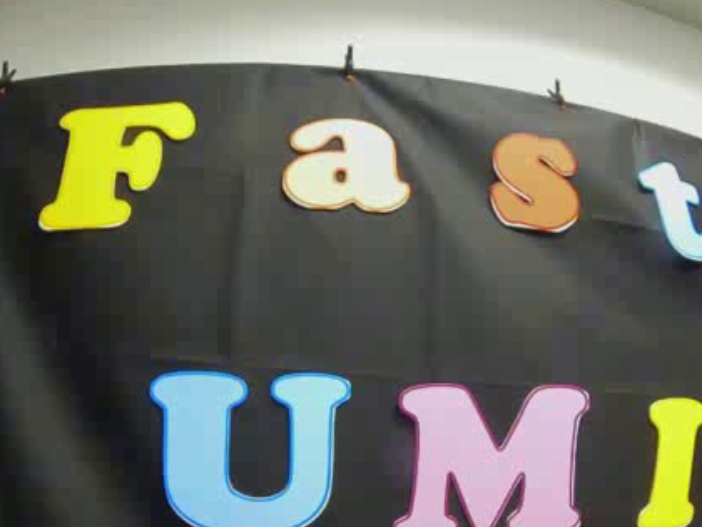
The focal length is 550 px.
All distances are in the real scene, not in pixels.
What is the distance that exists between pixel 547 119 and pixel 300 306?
2.433 ft

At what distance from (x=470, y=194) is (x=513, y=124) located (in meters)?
0.251

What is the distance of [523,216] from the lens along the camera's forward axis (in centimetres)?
100.9

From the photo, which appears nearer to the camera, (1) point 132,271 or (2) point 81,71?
(1) point 132,271

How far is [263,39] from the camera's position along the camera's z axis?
1.134 m

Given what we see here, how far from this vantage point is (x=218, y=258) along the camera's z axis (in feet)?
2.974

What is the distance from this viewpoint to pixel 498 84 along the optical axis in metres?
1.195

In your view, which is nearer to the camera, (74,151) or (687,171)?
(74,151)

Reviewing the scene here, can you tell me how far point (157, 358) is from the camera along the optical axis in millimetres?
827

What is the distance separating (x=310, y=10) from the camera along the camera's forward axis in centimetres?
119.7

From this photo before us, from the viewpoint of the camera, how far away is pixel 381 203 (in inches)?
39.30

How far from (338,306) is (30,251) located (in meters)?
0.571

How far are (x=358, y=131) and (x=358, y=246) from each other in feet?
0.932

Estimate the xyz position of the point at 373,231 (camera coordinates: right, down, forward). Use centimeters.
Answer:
(4.2, -6.6, 97.0)

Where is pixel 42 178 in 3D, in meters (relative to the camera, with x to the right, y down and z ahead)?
(-0.582, -0.220, 0.914)

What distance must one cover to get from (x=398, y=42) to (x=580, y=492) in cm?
114.4

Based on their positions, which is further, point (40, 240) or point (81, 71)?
point (81, 71)

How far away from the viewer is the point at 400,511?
0.780 m

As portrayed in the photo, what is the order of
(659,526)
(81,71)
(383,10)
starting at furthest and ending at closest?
1. (383,10)
2. (81,71)
3. (659,526)

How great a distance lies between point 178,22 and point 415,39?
1.825 feet

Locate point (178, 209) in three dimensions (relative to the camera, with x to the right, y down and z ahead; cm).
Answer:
(-30.5, -11.8, 92.8)

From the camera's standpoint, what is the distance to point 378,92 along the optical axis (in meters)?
1.097

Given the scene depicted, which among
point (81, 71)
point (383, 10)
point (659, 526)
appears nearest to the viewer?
point (659, 526)
